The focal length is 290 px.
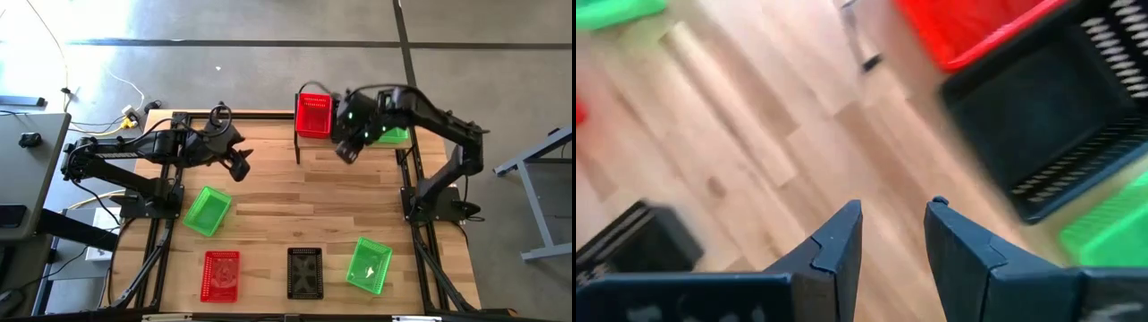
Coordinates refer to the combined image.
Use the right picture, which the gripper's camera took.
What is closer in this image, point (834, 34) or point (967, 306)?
point (967, 306)

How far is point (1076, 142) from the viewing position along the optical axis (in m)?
0.392

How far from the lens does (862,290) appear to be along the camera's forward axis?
407mm

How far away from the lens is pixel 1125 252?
0.378m

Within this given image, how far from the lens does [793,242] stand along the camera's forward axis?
1.347 ft

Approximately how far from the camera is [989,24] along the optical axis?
0.396 metres

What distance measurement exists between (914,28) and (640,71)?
401mm

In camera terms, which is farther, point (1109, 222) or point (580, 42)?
point (580, 42)

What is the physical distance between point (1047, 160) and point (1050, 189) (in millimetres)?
61

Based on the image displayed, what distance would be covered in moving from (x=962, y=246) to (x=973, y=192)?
351 millimetres

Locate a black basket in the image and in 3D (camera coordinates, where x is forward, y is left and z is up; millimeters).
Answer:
[1050,116], at (393, -253, 62)

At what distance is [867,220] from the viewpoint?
15.99 inches

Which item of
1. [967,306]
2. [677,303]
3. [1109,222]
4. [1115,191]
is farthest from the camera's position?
[1115,191]

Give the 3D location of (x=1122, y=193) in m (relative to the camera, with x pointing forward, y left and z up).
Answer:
(0.389, -0.349, -0.043)

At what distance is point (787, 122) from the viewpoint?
16.14 inches

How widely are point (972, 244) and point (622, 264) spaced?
0.534 metres

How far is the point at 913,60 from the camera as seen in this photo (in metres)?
0.402

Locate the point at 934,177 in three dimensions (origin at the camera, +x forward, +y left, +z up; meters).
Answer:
(0.402, -0.094, -0.021)
